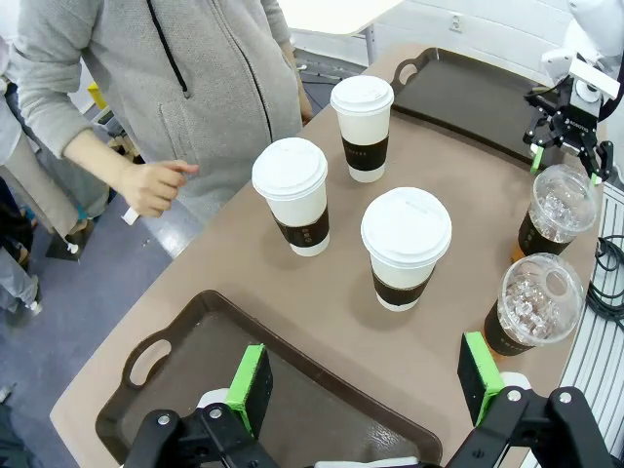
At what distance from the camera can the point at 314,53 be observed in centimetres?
269.0

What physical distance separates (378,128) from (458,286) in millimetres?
250

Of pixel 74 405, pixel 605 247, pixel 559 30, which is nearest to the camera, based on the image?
pixel 74 405

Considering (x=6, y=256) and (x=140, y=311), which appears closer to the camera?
(x=140, y=311)

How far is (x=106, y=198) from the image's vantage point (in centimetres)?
196.4

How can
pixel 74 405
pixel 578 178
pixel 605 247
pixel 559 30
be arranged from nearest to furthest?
pixel 578 178, pixel 74 405, pixel 605 247, pixel 559 30

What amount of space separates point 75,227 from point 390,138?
6.497ft

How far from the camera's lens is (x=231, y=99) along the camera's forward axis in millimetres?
574

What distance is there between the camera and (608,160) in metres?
0.367

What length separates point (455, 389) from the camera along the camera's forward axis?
0.387 m

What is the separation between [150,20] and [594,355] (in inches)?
36.67

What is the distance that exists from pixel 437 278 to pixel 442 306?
4.3 cm

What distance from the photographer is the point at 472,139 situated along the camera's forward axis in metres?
0.603

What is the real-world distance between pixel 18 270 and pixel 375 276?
2110 mm

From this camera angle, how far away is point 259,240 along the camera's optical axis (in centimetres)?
55.4

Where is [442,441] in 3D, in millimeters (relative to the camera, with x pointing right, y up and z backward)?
(156, -242, -356)

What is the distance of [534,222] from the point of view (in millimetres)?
365

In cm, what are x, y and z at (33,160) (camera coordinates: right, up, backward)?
(-143.7, 40.7, -139.0)

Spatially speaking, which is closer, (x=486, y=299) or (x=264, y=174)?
(x=264, y=174)

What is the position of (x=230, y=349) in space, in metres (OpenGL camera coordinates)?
(-0.111, -0.151, -0.460)

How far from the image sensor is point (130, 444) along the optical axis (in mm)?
398

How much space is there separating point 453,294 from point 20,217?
8.959 ft

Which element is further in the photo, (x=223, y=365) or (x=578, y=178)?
(x=223, y=365)
